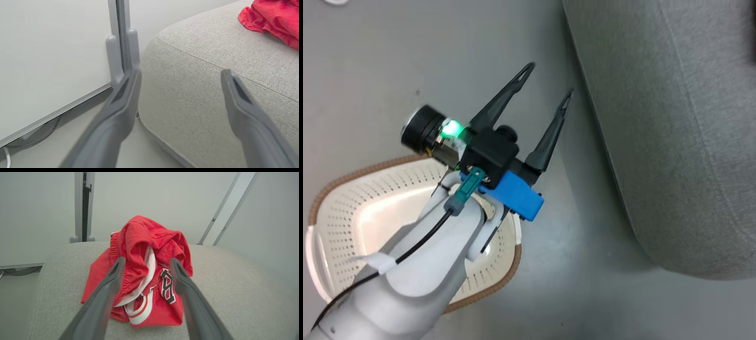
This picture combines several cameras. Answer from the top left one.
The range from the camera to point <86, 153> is 6.9 cm.
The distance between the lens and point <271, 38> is 32.9 cm.
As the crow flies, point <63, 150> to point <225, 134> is 47.9 cm.
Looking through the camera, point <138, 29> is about 73.3 cm away.
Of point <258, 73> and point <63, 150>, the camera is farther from point <63, 150>.
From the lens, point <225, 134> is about 32.3 cm away.
